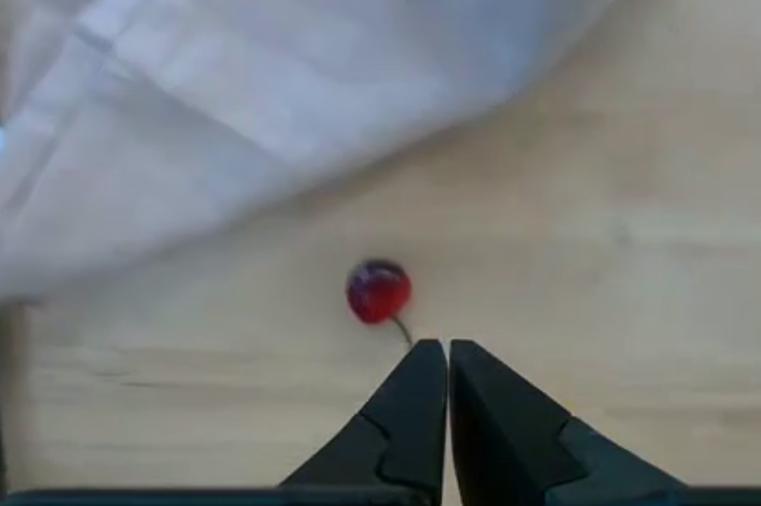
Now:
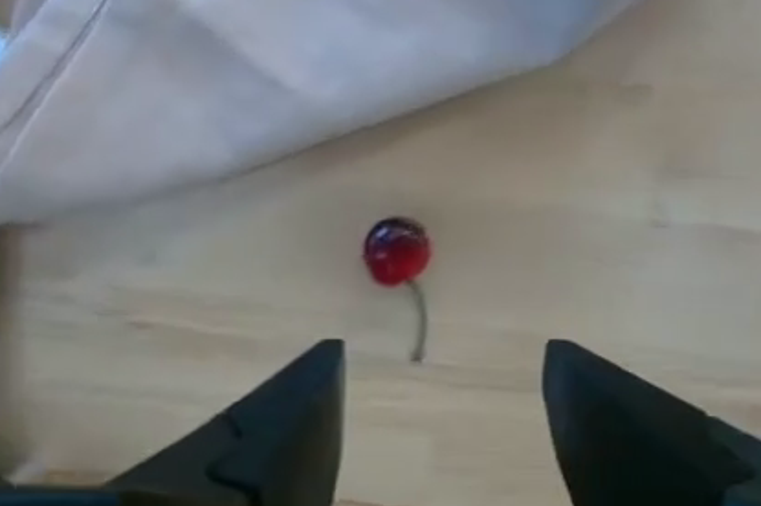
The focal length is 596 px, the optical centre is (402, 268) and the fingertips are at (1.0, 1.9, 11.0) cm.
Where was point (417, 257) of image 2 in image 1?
[397, 294]
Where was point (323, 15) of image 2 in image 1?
[288, 80]
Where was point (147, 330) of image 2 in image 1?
[149, 388]
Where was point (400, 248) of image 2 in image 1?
[380, 287]
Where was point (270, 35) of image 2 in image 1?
[242, 103]
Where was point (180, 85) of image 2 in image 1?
[164, 155]
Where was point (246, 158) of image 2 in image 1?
[230, 215]
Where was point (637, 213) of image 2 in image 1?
[600, 236]
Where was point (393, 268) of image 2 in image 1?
[375, 306]
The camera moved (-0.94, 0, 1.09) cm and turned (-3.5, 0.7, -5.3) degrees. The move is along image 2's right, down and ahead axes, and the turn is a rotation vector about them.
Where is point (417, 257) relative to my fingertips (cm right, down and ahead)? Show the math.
In image 1: (397, 294)
Lens distortion: small
Corrected for the turn = (397, 294) rotated by (3.5, -0.7, 5.3) degrees = (389, 257)
Disparity in x = 389 - 417 = -28 px
Pixels from centre = 389 - 402 = -13 px
Depth = (focal length * move right - pixels from centre * move ahead) / disparity = (596 * (-0.94) - (-13) * 1.09) / (-28) = (-560.24 - (-14.17)) / (-28) = -546.07 / (-28) = 19.5 cm
Right of the camera = (x - centre x) * depth / focal length = (417 - 402) * 19.5 / 596 = 0.5 cm
Down from the camera = (y - centre y) * depth / focal length = (257 - 268) * 19.5 / 596 = -0.4 cm
From the fingertips = (right, down, depth) - fingertips = (0.5, -0.4, 19.5) - (1.0, 1.9, 11.0) = (-0.5, -2.3, 8.5) cm
Would closing now pinch that exact spot? no
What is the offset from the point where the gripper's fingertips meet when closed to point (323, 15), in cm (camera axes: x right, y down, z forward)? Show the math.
In image 1: (288, 80)
Lens distortion: small
Corrected for the turn = (288, 80) rotated by (3.5, -0.7, 5.3) degrees = (298, 28)
Disparity in x = 298 - 323 = -25 px
Pixels from centre = 298 - 402 = -104 px
Depth = (focal length * move right - pixels from centre * move ahead) / disparity = (596 * (-0.94) - (-104) * 1.09) / (-25) = (-560.24 - (-113.36)) / (-25) = -446.88 / (-25) = 17.9 cm
Right of the camera = (x - centre x) * depth / focal length = (323 - 402) * 17.9 / 596 = -2.4 cm
Down from the camera = (y - centre y) * depth / focal length = (15 - 268) * 17.9 / 596 = -7.6 cm
From the fingertips = (right, down, depth) - fingertips = (-2.4, -7.6, 17.9) - (1.0, 1.9, 11.0) = (-3.4, -9.5, 6.9) cm
Would closing now pinch that exact spot? no
